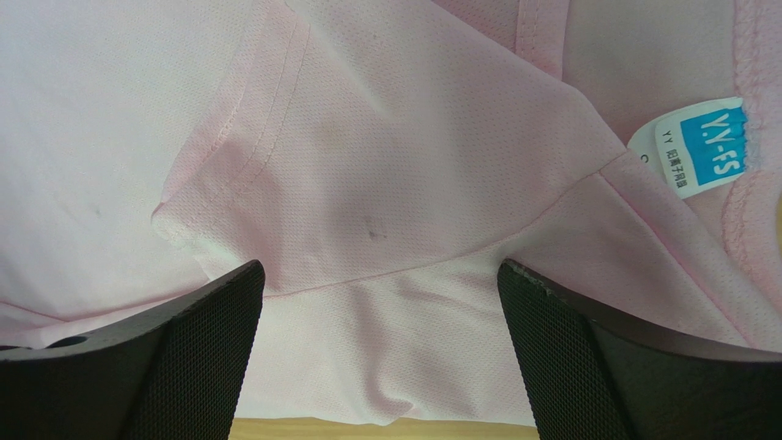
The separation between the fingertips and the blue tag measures 0.109 m.
